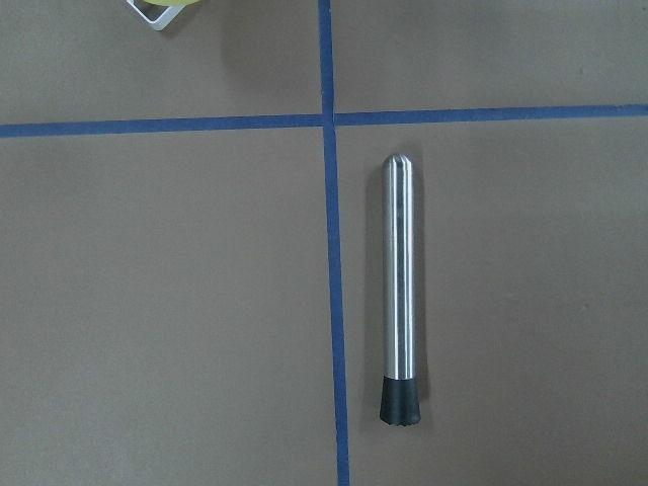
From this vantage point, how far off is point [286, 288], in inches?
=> 14.9 in.
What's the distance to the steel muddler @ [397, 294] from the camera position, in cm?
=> 37.4 cm.
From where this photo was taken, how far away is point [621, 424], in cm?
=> 39.9 cm.
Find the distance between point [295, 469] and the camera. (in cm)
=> 38.8 cm.
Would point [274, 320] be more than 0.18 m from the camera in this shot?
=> Yep.
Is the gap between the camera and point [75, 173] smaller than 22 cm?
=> Nope.
